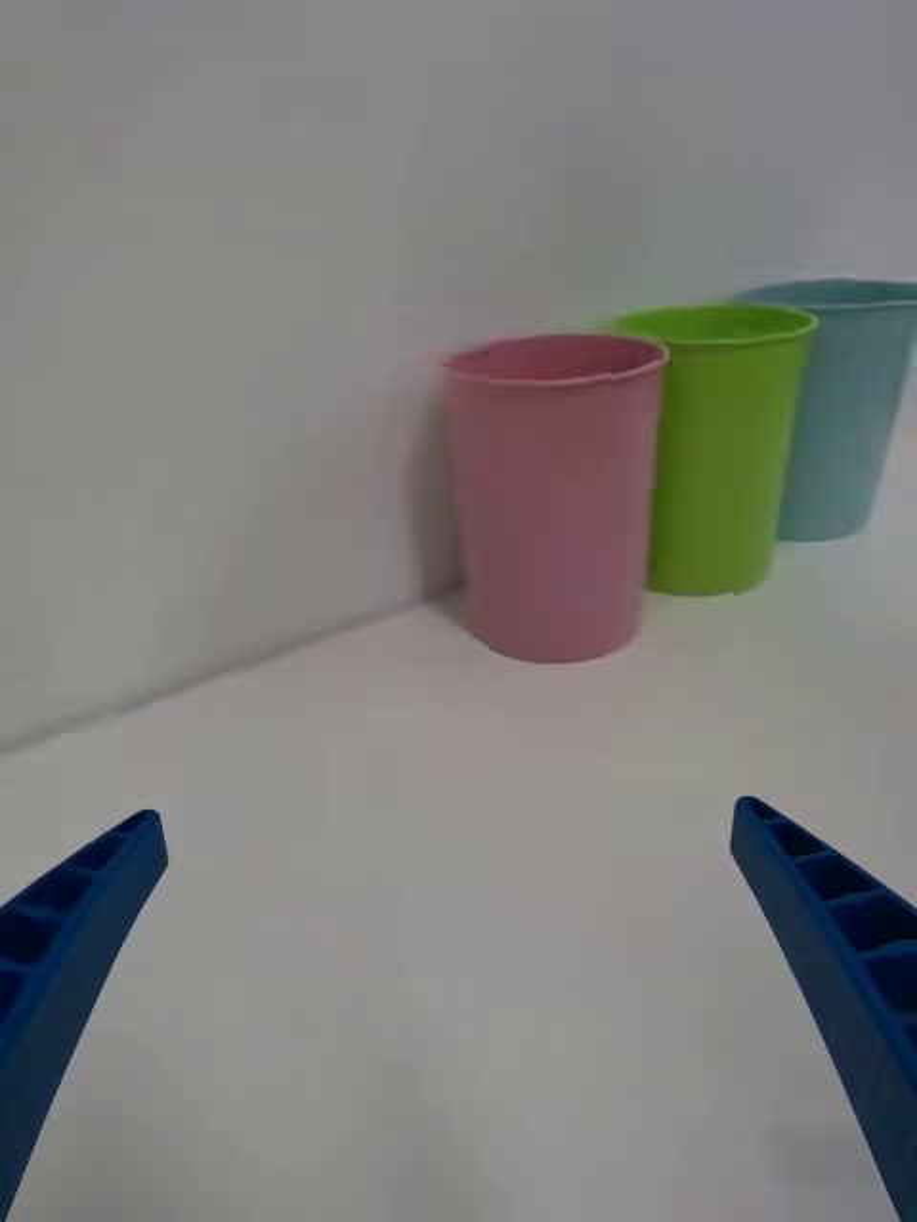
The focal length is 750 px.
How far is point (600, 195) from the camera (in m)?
0.62
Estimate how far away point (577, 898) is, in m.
0.39
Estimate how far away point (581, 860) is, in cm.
41.6
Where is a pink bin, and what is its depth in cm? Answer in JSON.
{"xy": [554, 468], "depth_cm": 51.5}
